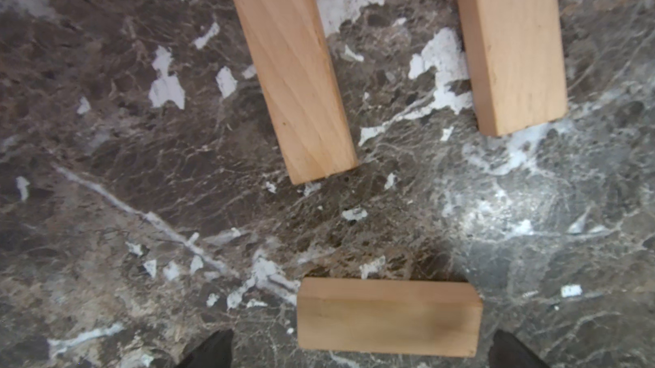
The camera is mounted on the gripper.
TCP to the marble, side/vertical/depth components? In millimeters, please. 102 millimeters right, 35 millimeters up and 35 millimeters forward.
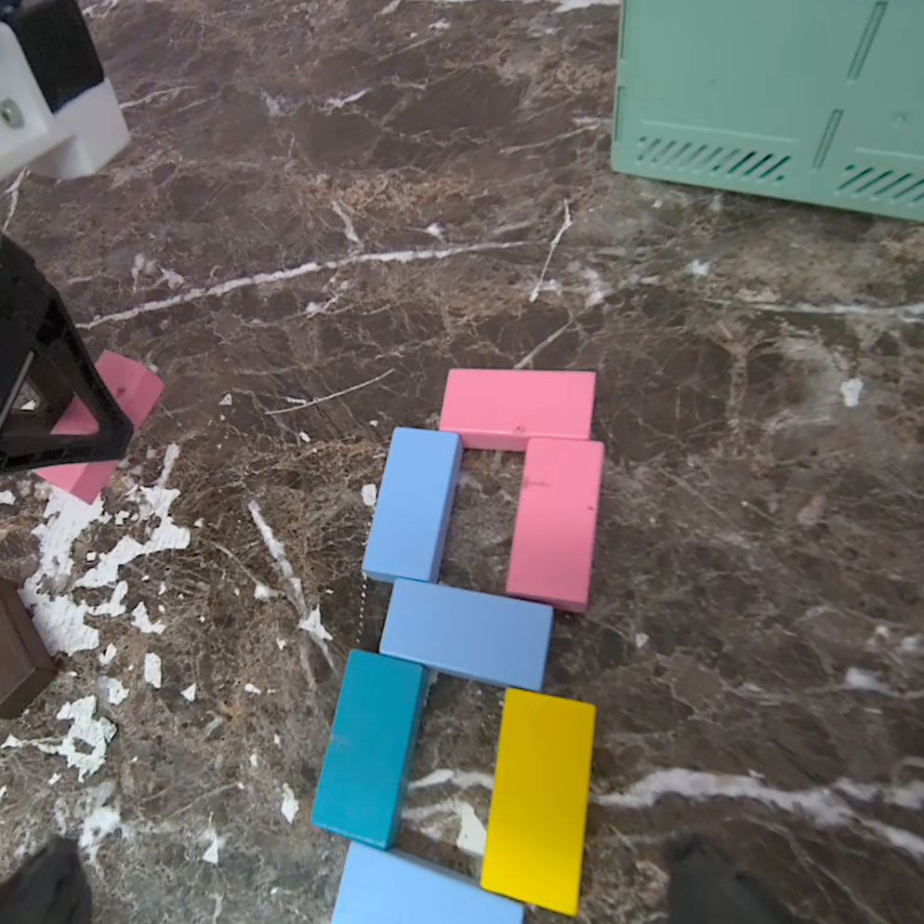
TCP to the bottom light blue block at (413, 914), side/vertical/depth components? In millimeters, please. 12 millimeters right, 112 millimeters down and 67 millimeters forward.
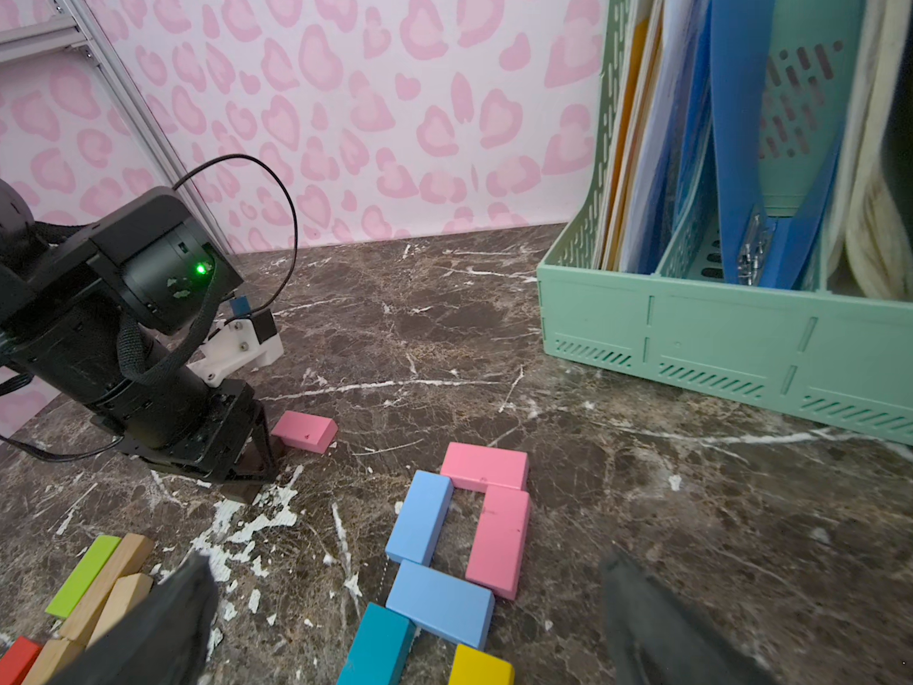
TCP to the teal block at (369, 675), side/vertical/depth components? In millimeters, please. 21 millimeters left, 163 millimeters down and 60 millimeters forward.
